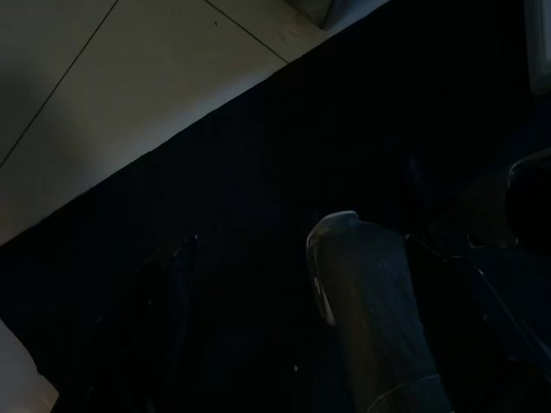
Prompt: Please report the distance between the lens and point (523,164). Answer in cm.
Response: 29.4 cm

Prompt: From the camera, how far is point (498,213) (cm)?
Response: 38.4 cm

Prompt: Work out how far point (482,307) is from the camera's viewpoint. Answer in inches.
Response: 2.8 in

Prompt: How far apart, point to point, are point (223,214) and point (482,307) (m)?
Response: 0.596 m

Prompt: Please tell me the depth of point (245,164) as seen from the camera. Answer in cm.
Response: 64.7 cm

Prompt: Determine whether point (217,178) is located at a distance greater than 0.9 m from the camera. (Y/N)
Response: N

